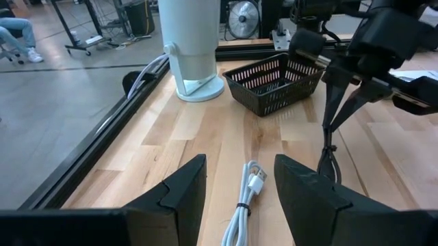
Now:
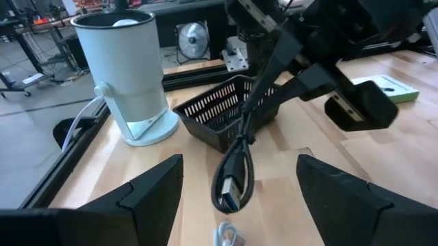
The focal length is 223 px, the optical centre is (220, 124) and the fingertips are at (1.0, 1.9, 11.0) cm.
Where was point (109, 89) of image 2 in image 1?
[175, 49]
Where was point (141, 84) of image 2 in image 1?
[200, 48]
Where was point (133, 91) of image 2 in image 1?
[192, 53]
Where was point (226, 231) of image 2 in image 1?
[252, 168]
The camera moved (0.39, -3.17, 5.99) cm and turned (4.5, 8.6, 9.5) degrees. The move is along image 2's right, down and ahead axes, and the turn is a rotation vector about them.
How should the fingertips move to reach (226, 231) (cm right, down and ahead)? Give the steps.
In image 1: (252, 168)
Lens distortion: small
Without the rotation = (252, 168) rotated by (-4.5, -8.6, -9.5) degrees = (227, 183)
Shift in y = 183 - 231 = -48 px
Pixels from centre = 183 - 124 = 59 px
Depth = (focal length · move down - pixels from centre · move ahead) / shift = (223 · (-3.17) - 59 · 5.99) / (-48) = (-706.91 - 353.41) / (-48) = -1060.32 / (-48) = 22.1 cm
Right of the camera = (x - centre x) · depth / focal length = (226 - 220) · 22.1 / 223 = 0.6 cm
Down from the camera = (y - centre y) · depth / focal length = (231 - 124) · 22.1 / 223 = 10.6 cm
Offset = (right, down, depth) - fingertips = (0.6, 10.6, 22.1) - (1.0, 1.9, 11.0) = (-0.4, 8.7, 11.1) cm
Between the fingers? no
